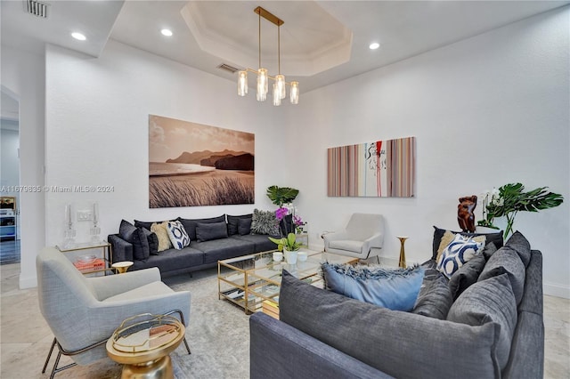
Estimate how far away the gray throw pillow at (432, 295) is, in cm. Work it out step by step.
Edge pixels: (441, 273), (425, 316)
Real size: about 23.2 cm
Size in pixels = sqrt((441 - 425)^2 + (316 - 273)^2) = 46 px
Focal length: about 260 px
Distance from the camera = focal length * real size / size in pixels = 260 * 23.2 / 46 = 131.1 cm
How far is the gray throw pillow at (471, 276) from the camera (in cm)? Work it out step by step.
Edge pixels: (450, 291), (488, 258)
Real size: about 31.4 cm
Size in pixels = sqrt((488 - 450)^2 + (291 - 258)^2) = 50 px
Distance from the camera = focal length * real size / size in pixels = 260 * 31.4 / 50 = 163.3 cm
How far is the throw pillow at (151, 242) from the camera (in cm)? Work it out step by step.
Edge pixels: (143, 226), (152, 255)
Real size: about 39.0 cm
Size in pixels = sqrt((152 - 143)^2 + (255 - 226)^2) = 30 px
Distance from the camera = focal length * real size / size in pixels = 260 * 39.0 / 30 = 338.0 cm
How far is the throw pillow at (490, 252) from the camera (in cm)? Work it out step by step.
Edge pixels: (495, 245), (484, 257)
Real size: about 13.4 cm
Size in pixels = sqrt((495 - 484)^2 + (257 - 245)^2) = 16 px
Distance from the camera = focal length * real size / size in pixels = 260 * 13.4 / 16 = 217.8 cm
